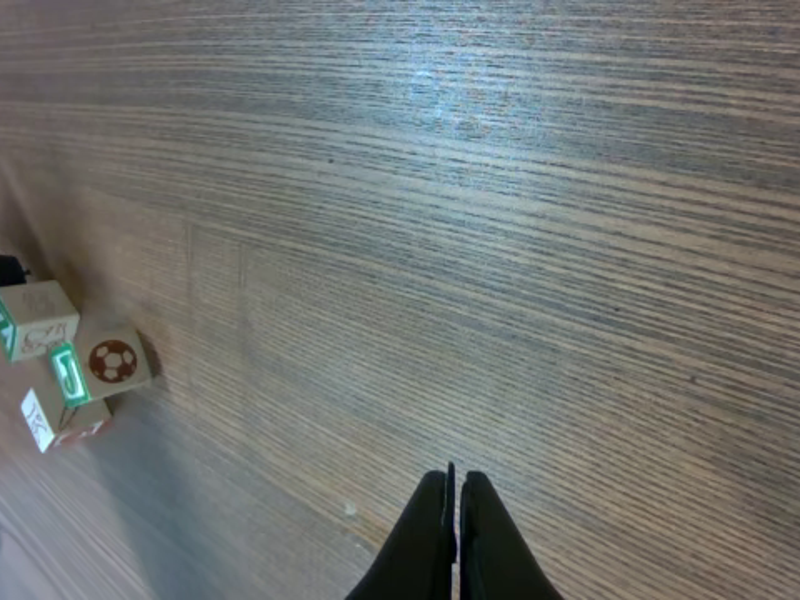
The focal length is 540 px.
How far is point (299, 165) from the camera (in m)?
0.19
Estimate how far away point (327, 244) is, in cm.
18.9
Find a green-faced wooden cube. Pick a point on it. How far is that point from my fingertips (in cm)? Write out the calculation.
Where the fingertips would meet: at (455, 496), depth: about 9.5 cm
Green-faced wooden cube: at (34, 322), depth: about 28.4 cm
Forward = object depth - fingertip depth = 28.4 - 9.5 = 18.9 cm
Right of the fingertips: about -22.4 cm
Down from the fingertips: about -2.2 cm
Straight-line distance = sqrt(forward^2 + right^2 + down^2) = sqrt(18.9^2 + (-22.4)^2 + (-2.2)^2) = 29.4 cm
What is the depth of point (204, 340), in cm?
24.1
